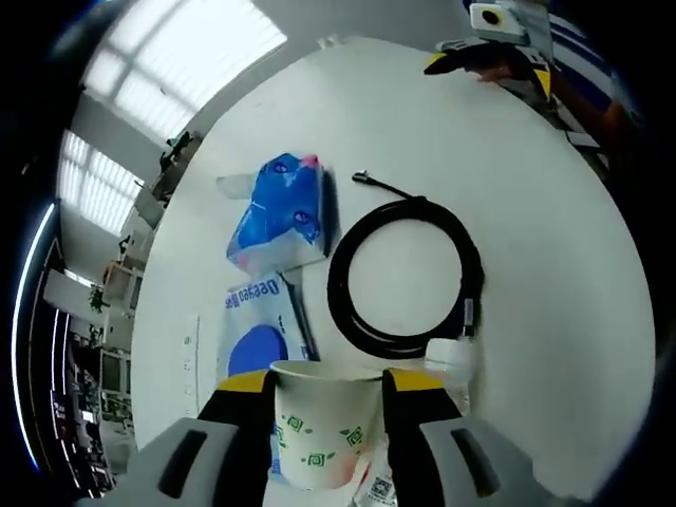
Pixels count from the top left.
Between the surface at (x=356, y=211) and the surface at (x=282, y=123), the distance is 15.1 inches.
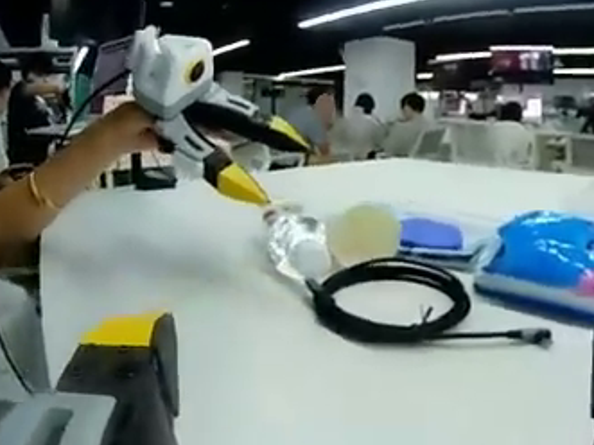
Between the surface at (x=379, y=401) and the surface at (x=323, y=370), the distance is 1.7 inches.
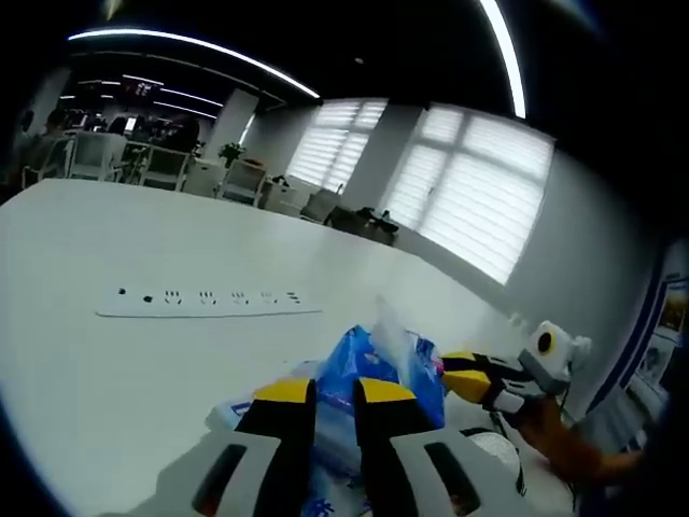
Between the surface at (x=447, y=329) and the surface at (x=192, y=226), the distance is 24.3 inches.
